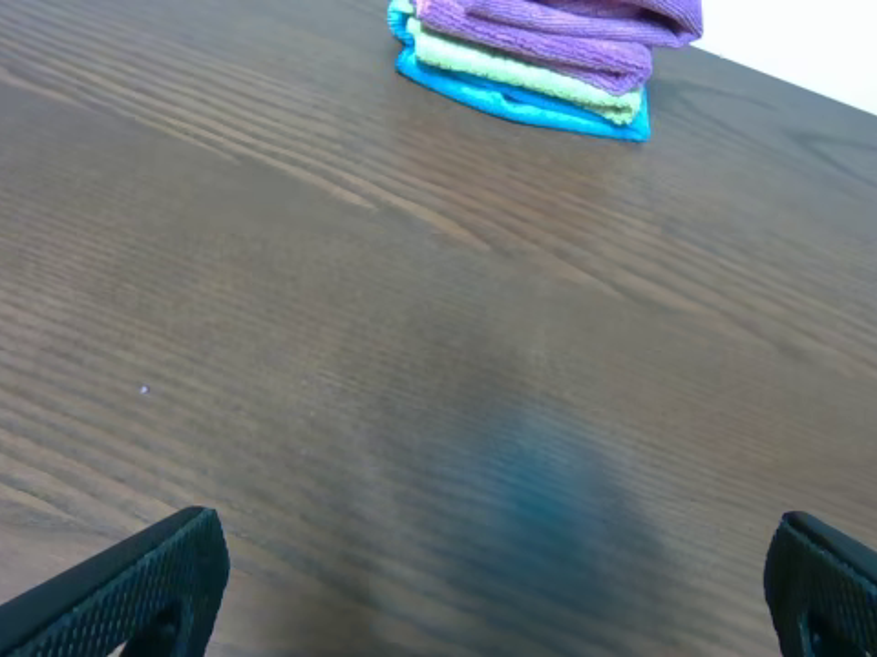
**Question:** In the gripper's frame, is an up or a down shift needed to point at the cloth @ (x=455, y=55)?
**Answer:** up

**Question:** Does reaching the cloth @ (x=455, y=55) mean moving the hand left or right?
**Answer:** left

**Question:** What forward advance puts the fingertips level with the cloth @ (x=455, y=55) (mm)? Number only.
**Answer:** 326

